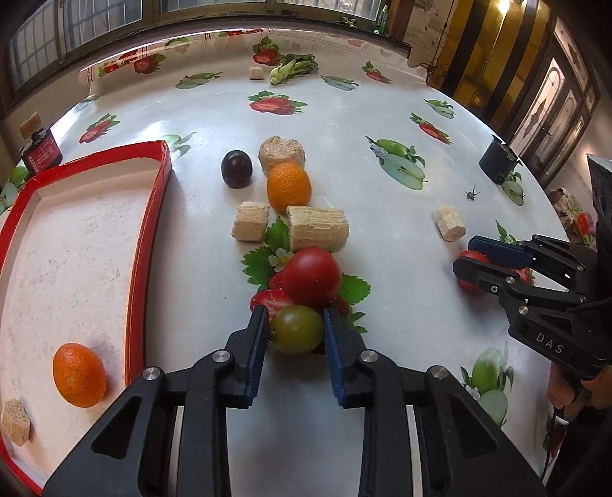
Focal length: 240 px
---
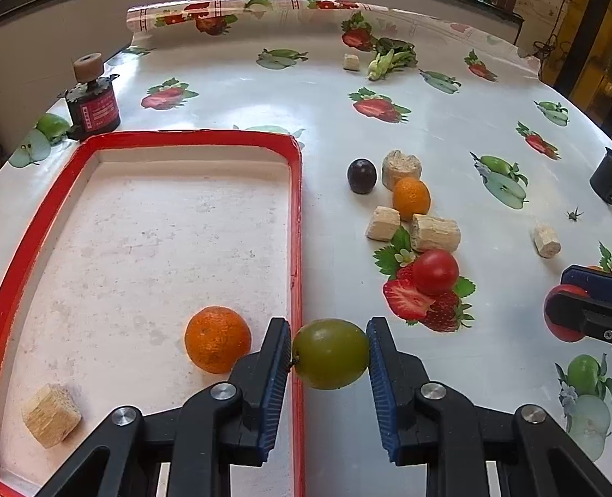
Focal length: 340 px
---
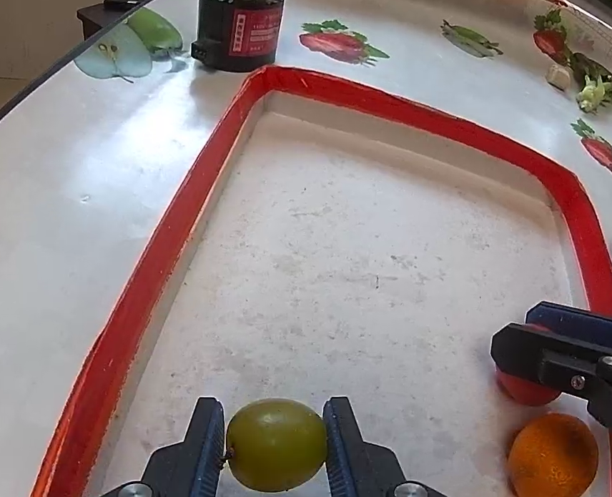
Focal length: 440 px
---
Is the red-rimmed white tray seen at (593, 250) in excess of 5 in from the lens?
Yep
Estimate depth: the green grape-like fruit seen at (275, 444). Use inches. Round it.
Approximately 4 in
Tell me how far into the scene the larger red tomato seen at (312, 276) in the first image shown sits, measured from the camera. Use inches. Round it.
Approximately 5 in
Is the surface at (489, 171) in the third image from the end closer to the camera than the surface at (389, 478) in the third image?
Nope
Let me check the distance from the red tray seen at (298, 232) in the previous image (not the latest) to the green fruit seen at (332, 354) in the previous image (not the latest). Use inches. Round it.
Approximately 5 in
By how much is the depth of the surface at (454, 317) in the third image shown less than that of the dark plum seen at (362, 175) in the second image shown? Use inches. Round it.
3 in
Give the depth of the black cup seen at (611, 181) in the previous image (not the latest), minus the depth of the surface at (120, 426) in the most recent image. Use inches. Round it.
8 in
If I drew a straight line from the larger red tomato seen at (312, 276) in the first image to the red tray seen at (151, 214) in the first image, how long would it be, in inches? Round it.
Approximately 4 in
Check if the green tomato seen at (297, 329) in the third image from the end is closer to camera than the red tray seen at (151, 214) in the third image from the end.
Yep
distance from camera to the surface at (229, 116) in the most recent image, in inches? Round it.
Approximately 8 in
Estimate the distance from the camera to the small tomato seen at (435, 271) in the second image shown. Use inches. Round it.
Approximately 8 in
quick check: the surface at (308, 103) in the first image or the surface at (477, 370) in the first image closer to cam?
The surface at (477, 370) in the first image
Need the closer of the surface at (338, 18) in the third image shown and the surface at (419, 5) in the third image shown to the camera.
The surface at (338, 18) in the third image shown
